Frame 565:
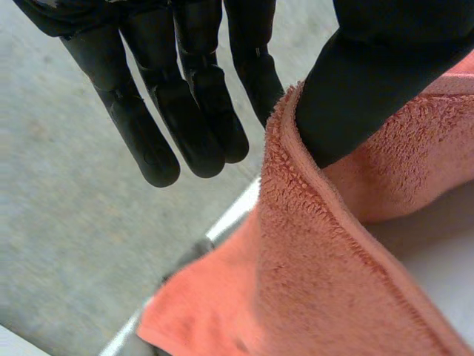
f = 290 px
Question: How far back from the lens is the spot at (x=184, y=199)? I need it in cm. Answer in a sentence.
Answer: It's roughly 67.2 cm from the lens.

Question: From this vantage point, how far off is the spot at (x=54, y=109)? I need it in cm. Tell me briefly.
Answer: Looks like 58.0 cm.

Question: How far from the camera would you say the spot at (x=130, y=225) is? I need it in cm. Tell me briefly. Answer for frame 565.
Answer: About 63.8 cm from the camera.

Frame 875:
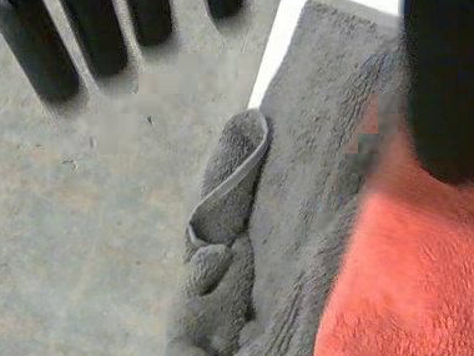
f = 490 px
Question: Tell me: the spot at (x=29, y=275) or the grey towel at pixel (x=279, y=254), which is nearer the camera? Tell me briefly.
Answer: the grey towel at pixel (x=279, y=254)

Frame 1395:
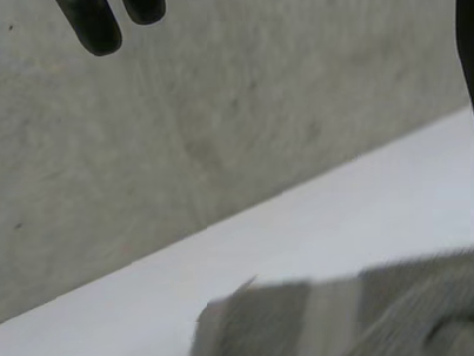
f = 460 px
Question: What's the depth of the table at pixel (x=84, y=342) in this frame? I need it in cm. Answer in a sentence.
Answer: It's roughly 45.2 cm from the lens.

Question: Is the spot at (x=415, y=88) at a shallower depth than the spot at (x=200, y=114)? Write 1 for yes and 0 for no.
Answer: 0

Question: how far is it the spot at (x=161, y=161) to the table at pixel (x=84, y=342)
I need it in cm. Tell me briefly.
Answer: Best guess: 25.4 cm.

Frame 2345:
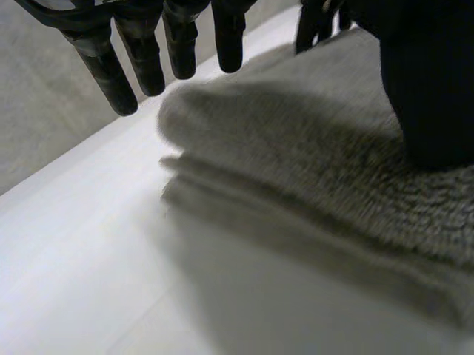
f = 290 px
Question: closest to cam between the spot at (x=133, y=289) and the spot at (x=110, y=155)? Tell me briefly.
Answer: Going with the spot at (x=133, y=289).

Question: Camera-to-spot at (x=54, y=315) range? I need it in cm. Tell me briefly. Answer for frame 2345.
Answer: Somewhere near 17.1 cm.

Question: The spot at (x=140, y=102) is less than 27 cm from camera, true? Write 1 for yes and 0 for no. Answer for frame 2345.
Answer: 0

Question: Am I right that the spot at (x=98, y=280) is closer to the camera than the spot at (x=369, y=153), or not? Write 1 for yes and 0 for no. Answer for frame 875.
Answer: 0

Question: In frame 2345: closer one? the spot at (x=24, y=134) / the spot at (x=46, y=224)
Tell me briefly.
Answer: the spot at (x=46, y=224)

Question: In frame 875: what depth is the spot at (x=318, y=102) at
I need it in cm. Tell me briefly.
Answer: About 29.3 cm.

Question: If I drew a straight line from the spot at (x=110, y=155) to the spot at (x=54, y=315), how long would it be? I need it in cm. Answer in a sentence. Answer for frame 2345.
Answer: They're about 25.6 cm apart.

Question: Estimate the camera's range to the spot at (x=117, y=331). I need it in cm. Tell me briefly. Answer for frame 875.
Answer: About 55.3 cm.

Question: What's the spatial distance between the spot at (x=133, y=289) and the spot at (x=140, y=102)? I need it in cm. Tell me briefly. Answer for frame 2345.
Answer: About 56.2 cm, straight-line.

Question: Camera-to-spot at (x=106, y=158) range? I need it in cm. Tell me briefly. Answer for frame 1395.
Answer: 60.2 cm.

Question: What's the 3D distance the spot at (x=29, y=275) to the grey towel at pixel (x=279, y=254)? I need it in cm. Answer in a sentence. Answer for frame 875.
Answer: It's about 33.5 cm.

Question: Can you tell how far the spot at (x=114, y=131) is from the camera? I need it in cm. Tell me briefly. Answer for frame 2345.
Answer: Approximately 51.6 cm.

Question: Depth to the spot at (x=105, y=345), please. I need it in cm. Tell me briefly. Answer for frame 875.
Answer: 55.2 cm or so.

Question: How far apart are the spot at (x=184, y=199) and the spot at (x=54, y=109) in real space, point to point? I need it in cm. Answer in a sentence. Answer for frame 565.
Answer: My estimate is 32.3 cm.

